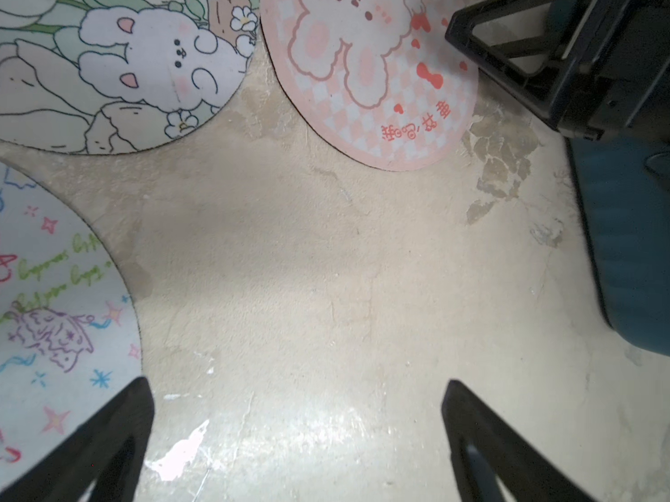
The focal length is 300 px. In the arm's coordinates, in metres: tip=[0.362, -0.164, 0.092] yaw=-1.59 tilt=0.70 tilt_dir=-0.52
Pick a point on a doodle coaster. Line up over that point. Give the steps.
Doodle coaster: pixel (16, 340)
Going straight down, the gripper lands at: (256, 344)
Error right in the picture ≈ -0.101 m
Error up in the picture ≈ 0.011 m
Picture right, in the arm's axes = (cos(yaw), sin(yaw)) = (cos(-1.59), sin(-1.59)) = (-0.019, -1.000)
Picture up, in the arm's axes = (-sin(yaw), cos(yaw)) = (1.000, -0.019)
Move = error right · picture right + error up · picture up = -0.101 · (-0.019, -1.000) + 0.011 · (1.000, -0.019) = (0.013, 0.101) m
New position = tip + move = (0.362, -0.164) + (0.013, 0.101) = (0.375, -0.063) m
Distance to move = √(0.013² + 0.101²) = 0.102 m
Lined up before moving (within 0.02 m)? 0.102 ≥ 0.02, so no
